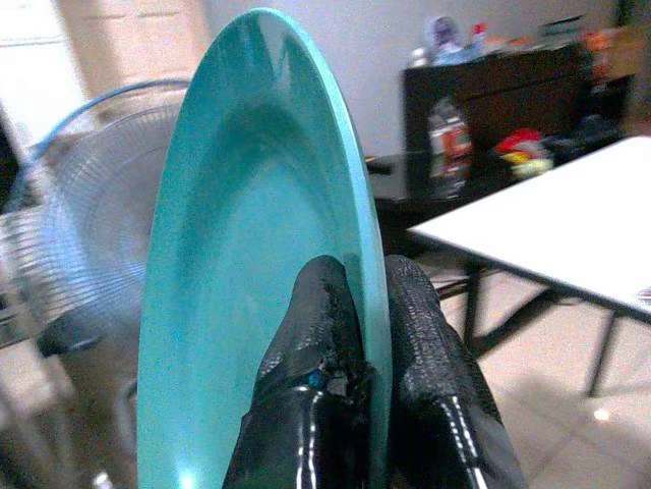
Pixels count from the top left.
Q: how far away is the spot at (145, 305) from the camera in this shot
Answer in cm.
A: Roughly 20.8 cm
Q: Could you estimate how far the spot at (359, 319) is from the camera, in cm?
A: Roughly 6.9 cm
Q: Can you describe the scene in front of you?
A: A teal plate is held upright between two black gripper fingers in an indoor room with a tiled floor. A large fan stands on the left, and a white-topped table is on the right. Behind them is a dark piece of furniture with various items on top, near a plastic bottle with a red label.
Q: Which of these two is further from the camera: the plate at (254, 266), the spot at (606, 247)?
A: The spot at (606, 247)
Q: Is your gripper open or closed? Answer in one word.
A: Closed
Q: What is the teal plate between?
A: Your two black gripper fingers.
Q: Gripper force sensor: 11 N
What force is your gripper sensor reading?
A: My gripper force sensor reads 11 N.
